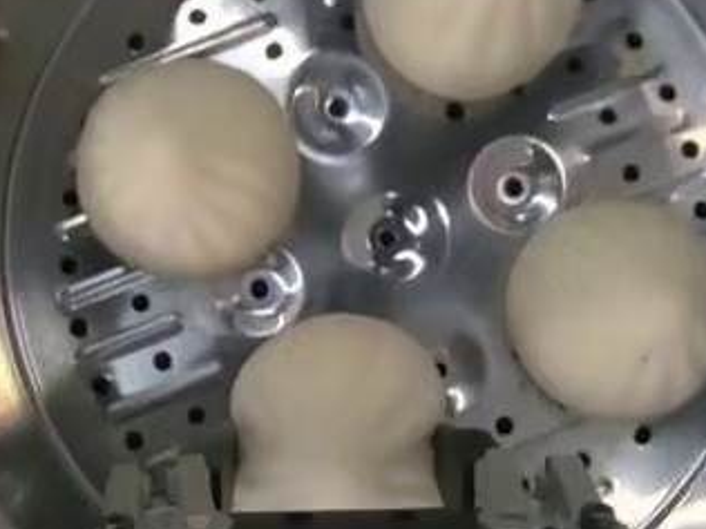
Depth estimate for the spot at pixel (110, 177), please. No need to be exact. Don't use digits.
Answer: two hundred twenty-eight millimetres
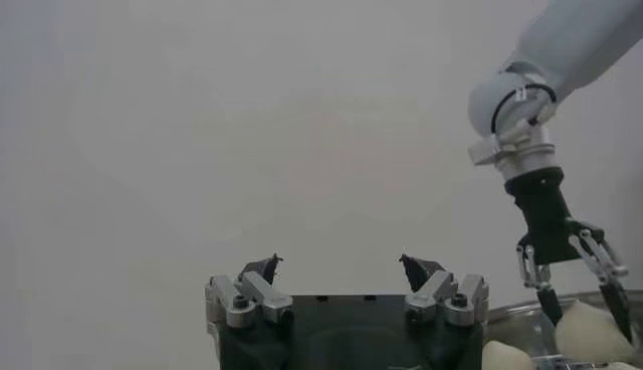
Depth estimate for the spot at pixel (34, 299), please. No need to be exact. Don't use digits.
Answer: six hundred fifteen millimetres
